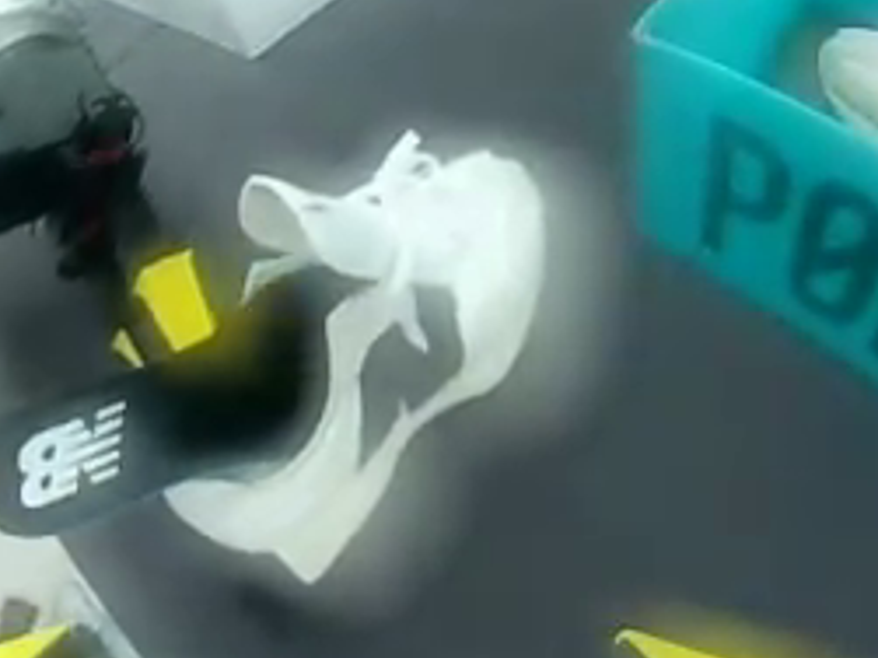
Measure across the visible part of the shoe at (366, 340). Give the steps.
Actual size ~ 25.4 cm
Edges: (308, 582), (416, 136)
Apparent size = sqrt((416 - 308)**2 + (582 - 136)**2) = 459 px
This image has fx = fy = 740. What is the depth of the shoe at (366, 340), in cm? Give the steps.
Depth = focal length * actual size / apparent size = 740 * 25.4 / 459 = 40.9 cm
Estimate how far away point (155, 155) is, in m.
0.632
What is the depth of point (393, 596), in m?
0.389
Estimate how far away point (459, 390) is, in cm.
41.5
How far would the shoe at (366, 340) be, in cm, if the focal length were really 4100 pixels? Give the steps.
Depth = focal length * actual size / apparent size = 4100 * 25.4 / 459 = 226.9 cm
